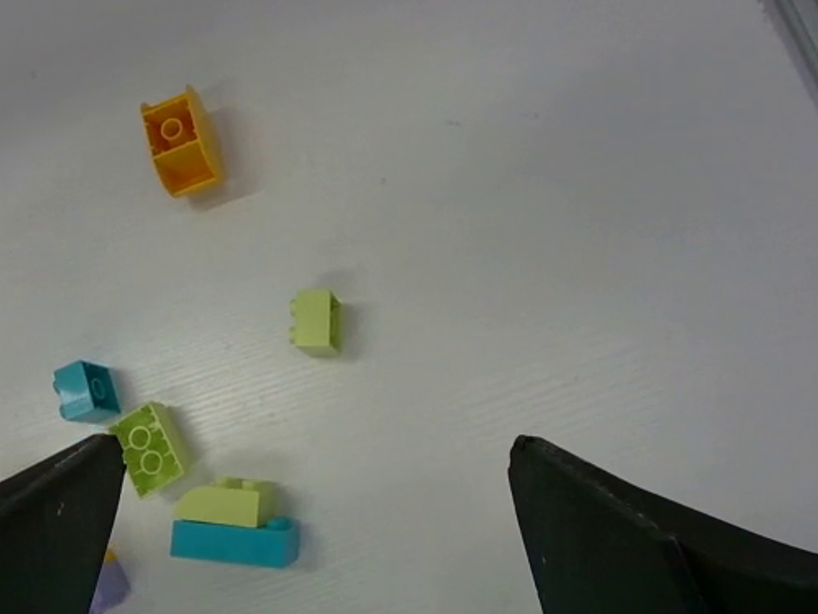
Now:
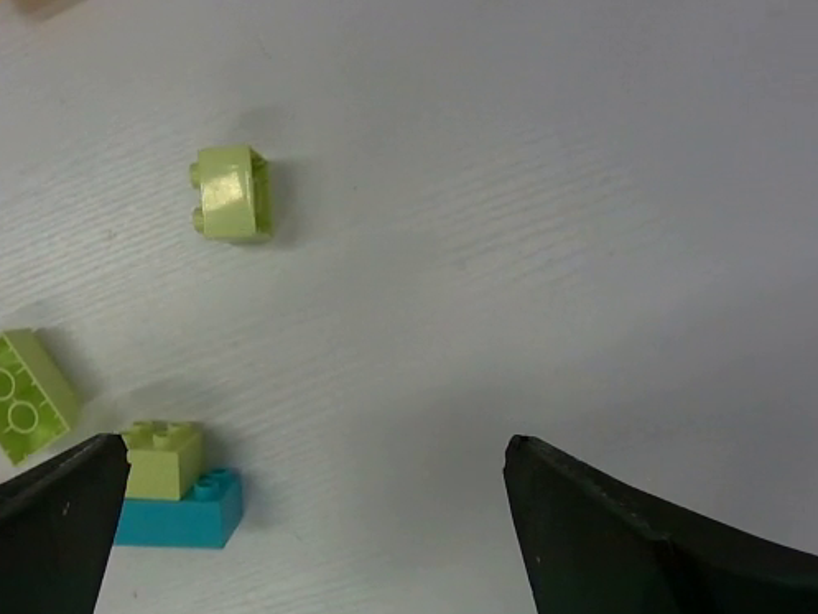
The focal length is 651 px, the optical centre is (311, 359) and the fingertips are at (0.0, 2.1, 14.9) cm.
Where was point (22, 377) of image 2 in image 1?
[156, 434]
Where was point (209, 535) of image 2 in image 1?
[277, 556]
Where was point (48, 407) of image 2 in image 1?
[171, 456]
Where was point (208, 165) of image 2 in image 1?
[302, 300]
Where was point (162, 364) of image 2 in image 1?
[252, 437]
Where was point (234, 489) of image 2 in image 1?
[295, 527]
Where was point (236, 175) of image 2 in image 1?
[320, 307]
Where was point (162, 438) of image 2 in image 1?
[248, 482]
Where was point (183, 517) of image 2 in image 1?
[258, 540]
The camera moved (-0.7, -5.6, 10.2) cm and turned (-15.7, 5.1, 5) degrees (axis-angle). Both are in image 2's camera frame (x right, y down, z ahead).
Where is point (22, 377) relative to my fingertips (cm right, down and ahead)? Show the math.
In image 1: (156, 434)
Lens distortion: small
With the camera's turn undone = (156, 434) rotated by (15.7, -5.1, -5) degrees = (92, 270)
Shift in y = 270 − 377 = -107 px
Pixels from centre = 270 − 359 = -89 px
Depth = (focal length × move down − pixels from centre × move ahead) / shift = (651 × (-5.6) − (-89) × 10.2) / (-107) = (-3645.6 − (-907.8)) / (-107) = -2737.8 / (-107) = 25.6 cm
Right of the camera = (x − centre x) × depth / focal length = (22 − 311) × 25.6 / 651 = -11.4 cm
Down from the camera = (y − centre y) × depth / focal length = (377 − 359) × 25.6 / 651 = 0.7 cm
Offset = (right, down, depth) − fingertips = (-11.4, 0.7, 25.6) − (0.0, 2.1, 14.9) = (-11.4, -1.4, 10.7) cm
Between the fingers? no
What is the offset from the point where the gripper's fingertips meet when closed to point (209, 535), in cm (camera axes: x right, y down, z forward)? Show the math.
In image 1: (277, 556)
Lens distortion: small
With the camera's turn undone = (277, 556) rotated by (15.7, -5.1, -5) degrees = (230, 377)
Shift in y = 377 − 535 = -158 px
Pixels from centre = 377 − 359 = 18 px
Depth = (focal length × move down − pixels from centre × move ahead) / shift = (651 × (-5.6) − 18 × 10.2) / (-158) = (-3645.6 − 183.6) / (-158) = -3829.2 / (-158) = 24.2 cm
Right of the camera = (x − centre x) × depth / focal length = (209 − 311) × 24.2 / 651 = -3.8 cm
Down from the camera = (y − centre y) × depth / focal length = (535 − 359) × 24.2 / 651 = 6.5 cm
Offset = (right, down, depth) − fingertips = (-3.8, 6.5, 24.2) − (0.0, 2.1, 14.9) = (-3.8, 4.4, 9.3) cm
Between the fingers? no
